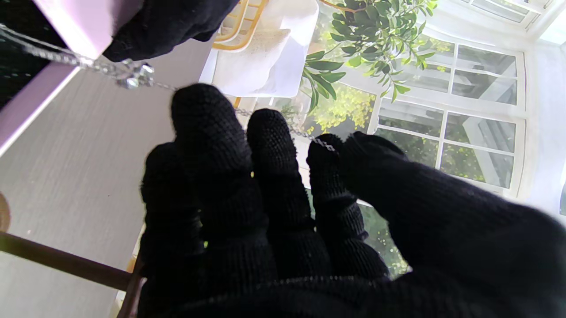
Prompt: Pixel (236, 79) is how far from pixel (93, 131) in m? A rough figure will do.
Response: 0.40 m.

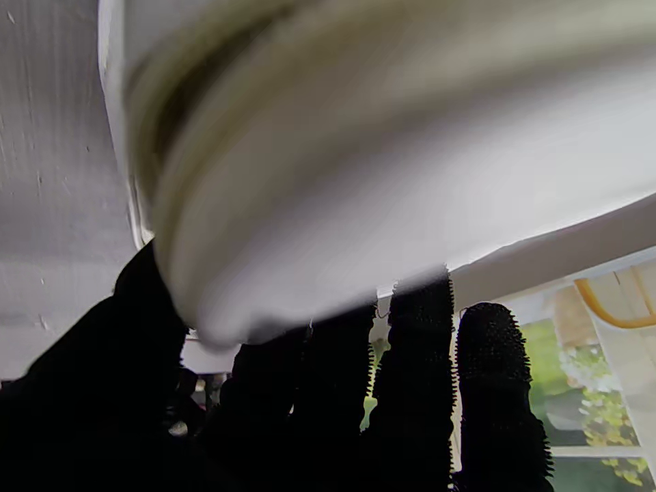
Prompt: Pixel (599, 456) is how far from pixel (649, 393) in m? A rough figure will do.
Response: 0.11 m.

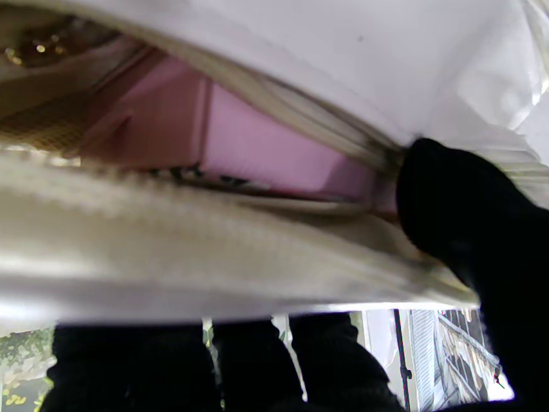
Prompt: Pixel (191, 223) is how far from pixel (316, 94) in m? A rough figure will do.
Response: 0.04 m.

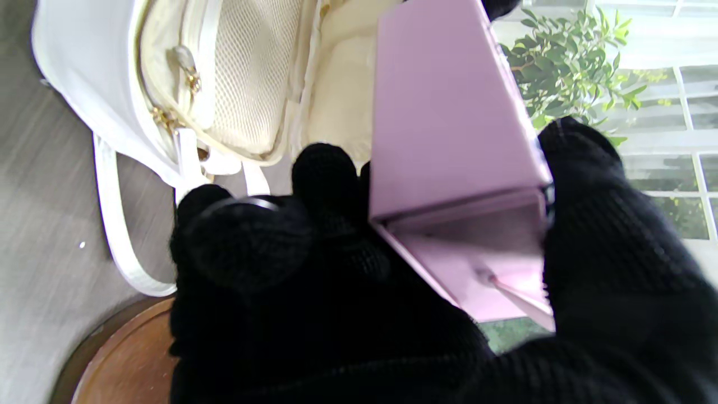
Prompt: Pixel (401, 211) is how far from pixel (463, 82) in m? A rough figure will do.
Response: 0.04 m.

